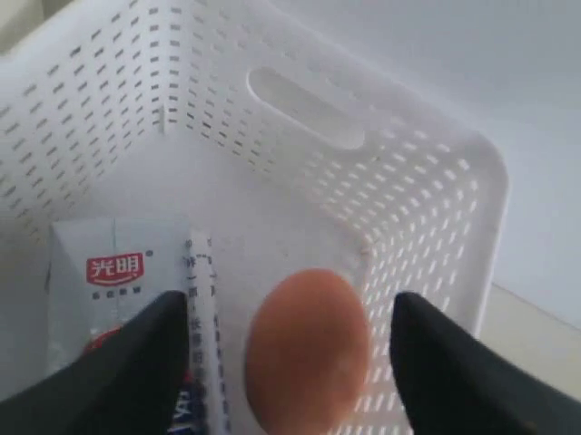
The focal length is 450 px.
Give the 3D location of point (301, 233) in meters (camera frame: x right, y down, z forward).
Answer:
(0.006, 0.016, 0.213)

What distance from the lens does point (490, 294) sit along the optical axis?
0.758 feet

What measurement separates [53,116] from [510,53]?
11.65 inches

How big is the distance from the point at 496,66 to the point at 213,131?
21.0cm

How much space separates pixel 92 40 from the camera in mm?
144

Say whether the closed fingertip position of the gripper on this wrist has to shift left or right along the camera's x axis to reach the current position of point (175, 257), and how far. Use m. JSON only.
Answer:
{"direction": "left", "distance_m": 0.038}

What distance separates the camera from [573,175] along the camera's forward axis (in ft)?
0.924

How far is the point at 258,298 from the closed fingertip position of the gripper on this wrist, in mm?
76

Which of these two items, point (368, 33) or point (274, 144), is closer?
point (274, 144)

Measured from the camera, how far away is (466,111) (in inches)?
11.16

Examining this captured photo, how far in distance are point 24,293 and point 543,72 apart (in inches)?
13.35

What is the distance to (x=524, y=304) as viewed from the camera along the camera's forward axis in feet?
0.767

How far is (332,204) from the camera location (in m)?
0.212

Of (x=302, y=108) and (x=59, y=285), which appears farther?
(x=302, y=108)

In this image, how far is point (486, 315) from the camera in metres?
0.225

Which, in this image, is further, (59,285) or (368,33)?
(368,33)

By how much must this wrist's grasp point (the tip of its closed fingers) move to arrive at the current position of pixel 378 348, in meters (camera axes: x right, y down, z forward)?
(0.030, 0.019, 0.038)

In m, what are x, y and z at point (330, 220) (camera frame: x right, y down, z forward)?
(0.021, 0.010, 0.219)

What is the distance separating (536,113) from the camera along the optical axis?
0.300 m

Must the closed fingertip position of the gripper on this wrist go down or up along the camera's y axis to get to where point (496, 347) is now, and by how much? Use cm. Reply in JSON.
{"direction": "down", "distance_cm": 3.8}

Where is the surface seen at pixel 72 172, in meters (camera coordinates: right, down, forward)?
(-0.084, -0.011, 0.175)

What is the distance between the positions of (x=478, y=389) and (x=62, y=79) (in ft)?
0.457

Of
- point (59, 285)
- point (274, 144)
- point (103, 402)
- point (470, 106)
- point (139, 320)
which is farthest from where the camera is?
point (470, 106)

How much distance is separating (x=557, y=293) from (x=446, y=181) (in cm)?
11.8

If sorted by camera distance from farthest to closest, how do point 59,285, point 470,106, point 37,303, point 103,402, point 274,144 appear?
point 470,106
point 274,144
point 37,303
point 59,285
point 103,402

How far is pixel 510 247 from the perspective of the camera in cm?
24.0

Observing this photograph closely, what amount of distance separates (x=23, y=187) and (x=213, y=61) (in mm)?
83
